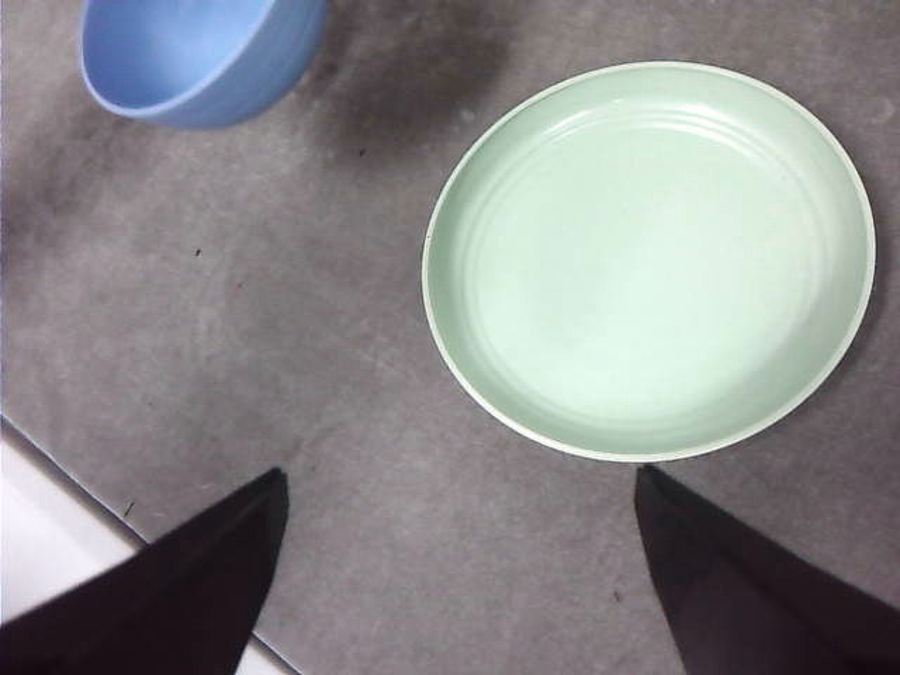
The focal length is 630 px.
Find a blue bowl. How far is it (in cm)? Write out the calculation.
Location: (198, 58)
Edge pixels: (80, 64), (307, 64)
Size in pixels = 307 − 80 = 227 px
Actual size ≈ 11.4 cm
Depth = focal length × actual size / size in pixels = 630 × 11.4 / 227 = 31.6 cm
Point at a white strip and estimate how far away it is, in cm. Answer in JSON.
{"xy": [56, 556], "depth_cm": 36.0}
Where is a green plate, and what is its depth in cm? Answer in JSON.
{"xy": [650, 256], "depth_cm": 31.6}
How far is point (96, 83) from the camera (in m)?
0.303
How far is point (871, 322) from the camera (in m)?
0.279
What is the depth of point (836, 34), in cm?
32.8
